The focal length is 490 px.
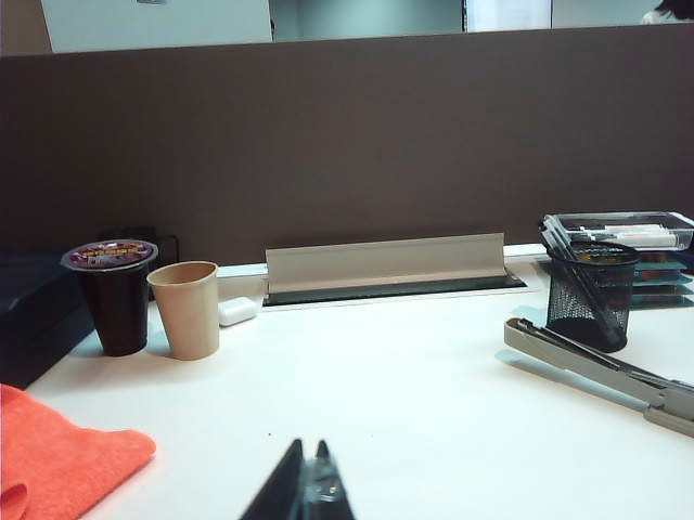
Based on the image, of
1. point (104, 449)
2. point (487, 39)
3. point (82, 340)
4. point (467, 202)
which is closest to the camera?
point (104, 449)

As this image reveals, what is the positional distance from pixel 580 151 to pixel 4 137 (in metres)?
0.850

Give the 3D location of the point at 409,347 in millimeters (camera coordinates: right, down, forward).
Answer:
(59, 96, 547)

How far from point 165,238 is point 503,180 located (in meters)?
0.532

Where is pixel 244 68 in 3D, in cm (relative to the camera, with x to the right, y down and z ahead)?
(-15.7, -27.1, 69.3)

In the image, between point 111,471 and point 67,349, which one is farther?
point 67,349

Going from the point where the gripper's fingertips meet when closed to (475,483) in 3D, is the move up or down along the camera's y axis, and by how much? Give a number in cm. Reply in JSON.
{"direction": "down", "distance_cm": 12.1}

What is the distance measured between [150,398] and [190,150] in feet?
1.273

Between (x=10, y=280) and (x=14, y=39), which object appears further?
(x=14, y=39)

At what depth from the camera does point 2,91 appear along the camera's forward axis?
2.244 ft

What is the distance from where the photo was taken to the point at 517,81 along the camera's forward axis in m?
0.723

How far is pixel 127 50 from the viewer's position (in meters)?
0.678

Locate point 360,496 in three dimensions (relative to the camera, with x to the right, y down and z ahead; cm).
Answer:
(0.3, 16.5, 34.6)

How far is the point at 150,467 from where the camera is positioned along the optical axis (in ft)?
1.264

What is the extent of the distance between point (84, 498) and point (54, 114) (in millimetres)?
568

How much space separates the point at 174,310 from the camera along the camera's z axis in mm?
519

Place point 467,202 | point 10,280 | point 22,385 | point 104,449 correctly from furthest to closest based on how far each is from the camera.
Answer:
point 467,202, point 10,280, point 22,385, point 104,449

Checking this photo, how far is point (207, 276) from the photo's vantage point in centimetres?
52.3

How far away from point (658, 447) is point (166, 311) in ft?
1.524

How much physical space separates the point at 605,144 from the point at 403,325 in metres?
0.447

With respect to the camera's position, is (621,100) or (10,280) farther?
(621,100)

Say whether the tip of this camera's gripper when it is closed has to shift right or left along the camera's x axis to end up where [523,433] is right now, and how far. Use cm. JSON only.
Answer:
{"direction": "right", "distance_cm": 14.4}

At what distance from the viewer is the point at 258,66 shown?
693mm

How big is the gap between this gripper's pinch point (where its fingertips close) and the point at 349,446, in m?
0.320

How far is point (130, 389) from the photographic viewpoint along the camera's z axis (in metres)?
0.496

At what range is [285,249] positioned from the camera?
0.752 m

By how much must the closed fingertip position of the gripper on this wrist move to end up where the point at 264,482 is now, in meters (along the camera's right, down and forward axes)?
(-0.058, 0.124, 0.267)
